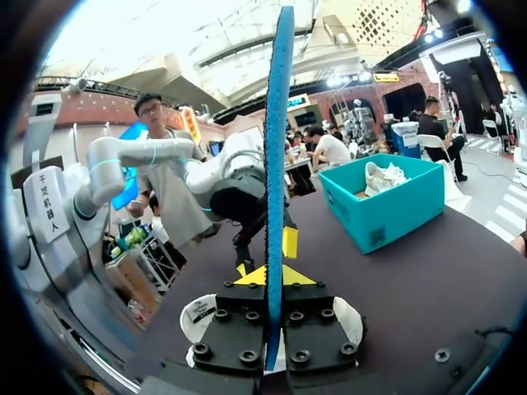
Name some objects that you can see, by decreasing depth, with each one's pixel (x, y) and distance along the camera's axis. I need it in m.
- white chair: [353, 147], 2.174 m
- blue bin: [404, 133], 2.111 m
- white shoe: [378, 179], 0.497 m
- teal plastic box: [377, 221], 0.328 m
- white shoe: [196, 317], 0.151 m

